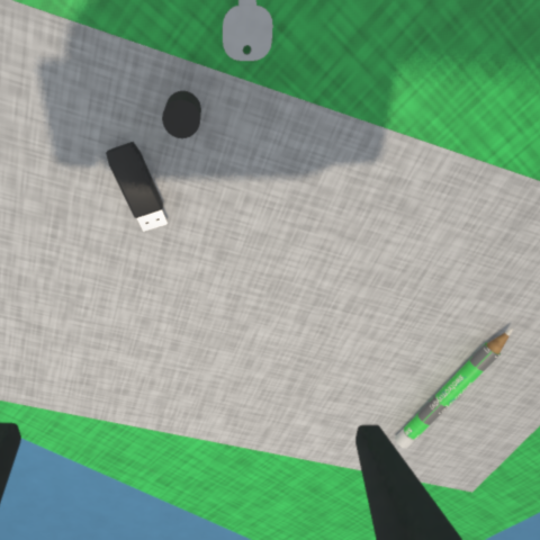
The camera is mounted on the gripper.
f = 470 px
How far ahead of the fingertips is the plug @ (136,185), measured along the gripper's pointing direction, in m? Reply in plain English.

The approach depth from the fingertips to the plug @ (136,185) is about 0.134m.

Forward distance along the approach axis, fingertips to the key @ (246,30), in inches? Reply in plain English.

The approach-axis offset between the TCP and the key @ (246,30) is 5.4in.

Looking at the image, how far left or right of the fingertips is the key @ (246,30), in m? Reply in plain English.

Laterally, the key @ (246,30) lies away from the gripper tips by 0.020m to the right.

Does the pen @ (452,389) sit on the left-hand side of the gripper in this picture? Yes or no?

No.

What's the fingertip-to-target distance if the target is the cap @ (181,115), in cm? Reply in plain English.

The gap from the gripper tips to the cap @ (181,115) is around 13.7cm.

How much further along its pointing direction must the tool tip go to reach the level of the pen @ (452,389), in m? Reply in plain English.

Depth-wise, along the approach, the pen @ (452,389) lies in front of the fingers by 0.141m.

